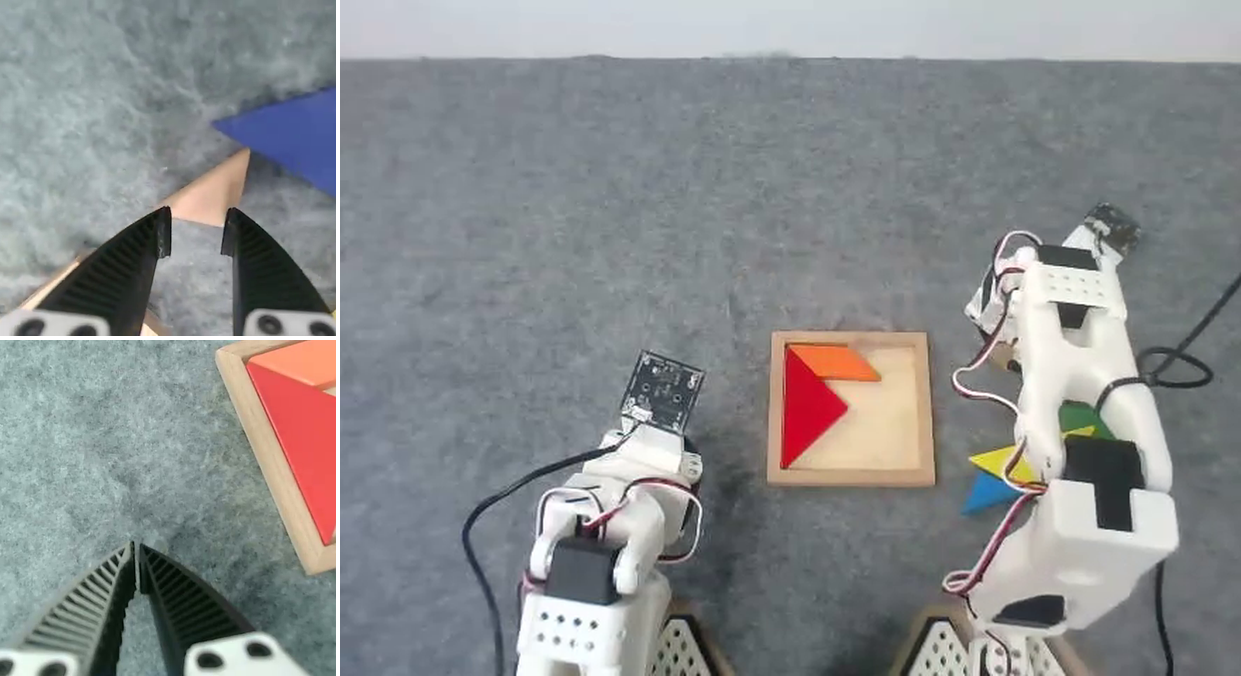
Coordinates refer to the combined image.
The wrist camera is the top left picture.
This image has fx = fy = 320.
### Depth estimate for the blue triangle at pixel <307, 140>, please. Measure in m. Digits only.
0.111

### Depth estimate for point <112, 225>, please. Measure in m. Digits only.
0.149

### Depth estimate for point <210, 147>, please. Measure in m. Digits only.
0.127

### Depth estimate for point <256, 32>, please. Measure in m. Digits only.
0.108

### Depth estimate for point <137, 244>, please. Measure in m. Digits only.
0.105

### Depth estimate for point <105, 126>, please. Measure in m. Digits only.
0.132

